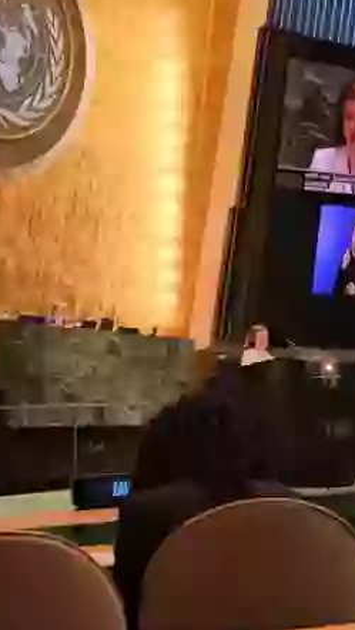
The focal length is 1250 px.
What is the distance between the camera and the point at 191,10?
332 inches

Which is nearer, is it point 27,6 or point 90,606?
point 90,606

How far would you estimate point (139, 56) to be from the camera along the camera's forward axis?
27.1 ft

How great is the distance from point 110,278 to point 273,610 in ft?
20.5

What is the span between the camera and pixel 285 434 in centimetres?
715

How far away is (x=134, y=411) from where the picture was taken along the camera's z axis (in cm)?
724

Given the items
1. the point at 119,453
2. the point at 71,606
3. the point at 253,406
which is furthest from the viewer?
the point at 119,453

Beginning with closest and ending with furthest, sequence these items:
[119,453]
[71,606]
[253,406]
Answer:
[71,606] < [253,406] < [119,453]

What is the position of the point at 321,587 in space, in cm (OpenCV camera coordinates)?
(23, 43, 195)

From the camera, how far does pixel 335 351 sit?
9.04 meters

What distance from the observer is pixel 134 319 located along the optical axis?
27.0 ft

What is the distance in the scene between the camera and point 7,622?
1.64 m

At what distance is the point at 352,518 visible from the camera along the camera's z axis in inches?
270

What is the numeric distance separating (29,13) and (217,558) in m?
6.12

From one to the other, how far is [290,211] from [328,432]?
1.90m

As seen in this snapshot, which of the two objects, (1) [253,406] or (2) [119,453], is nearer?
(1) [253,406]

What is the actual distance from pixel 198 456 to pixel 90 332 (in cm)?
497

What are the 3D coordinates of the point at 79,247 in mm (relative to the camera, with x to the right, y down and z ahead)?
(-624, -429, 7924)

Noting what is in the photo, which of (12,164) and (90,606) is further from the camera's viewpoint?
(12,164)

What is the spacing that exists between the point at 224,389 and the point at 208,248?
6.11 metres

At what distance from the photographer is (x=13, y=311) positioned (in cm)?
751

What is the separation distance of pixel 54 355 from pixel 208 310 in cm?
182

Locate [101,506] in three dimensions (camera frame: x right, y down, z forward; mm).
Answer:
(-230, 585, 3800)
